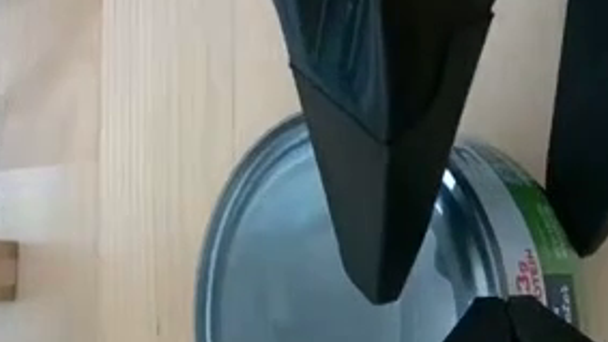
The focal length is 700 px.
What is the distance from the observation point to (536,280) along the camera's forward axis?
113 millimetres

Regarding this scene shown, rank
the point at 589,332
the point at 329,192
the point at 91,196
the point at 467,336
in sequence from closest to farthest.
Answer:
the point at 467,336 → the point at 329,192 → the point at 589,332 → the point at 91,196

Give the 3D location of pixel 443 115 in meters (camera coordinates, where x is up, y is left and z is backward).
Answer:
(0.008, -0.019, -0.094)

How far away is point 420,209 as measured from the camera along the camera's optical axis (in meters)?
0.10

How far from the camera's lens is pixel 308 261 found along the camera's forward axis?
129 mm

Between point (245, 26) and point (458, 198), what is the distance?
112 mm

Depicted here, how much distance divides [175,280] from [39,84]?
8.1cm

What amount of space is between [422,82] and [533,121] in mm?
85

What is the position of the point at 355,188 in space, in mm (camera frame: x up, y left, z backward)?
(-3, -8, -108)

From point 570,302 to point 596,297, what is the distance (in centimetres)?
3.8

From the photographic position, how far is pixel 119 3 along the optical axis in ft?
0.75

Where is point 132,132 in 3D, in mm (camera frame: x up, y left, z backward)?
(11, 49, -217)

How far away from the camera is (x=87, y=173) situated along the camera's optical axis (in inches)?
8.76

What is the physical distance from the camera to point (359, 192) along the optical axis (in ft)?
0.35

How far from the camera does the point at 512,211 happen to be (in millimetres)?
115

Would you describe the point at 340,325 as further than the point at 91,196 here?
No

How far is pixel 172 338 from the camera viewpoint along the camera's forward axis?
0.20 meters

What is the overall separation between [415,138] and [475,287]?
0.03 meters

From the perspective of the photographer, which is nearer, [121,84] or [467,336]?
[467,336]

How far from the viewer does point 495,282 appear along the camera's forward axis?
0.350 ft

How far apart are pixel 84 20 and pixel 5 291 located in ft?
0.28

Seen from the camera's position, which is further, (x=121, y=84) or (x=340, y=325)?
(x=121, y=84)

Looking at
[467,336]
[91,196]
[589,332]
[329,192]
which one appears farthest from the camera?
[91,196]
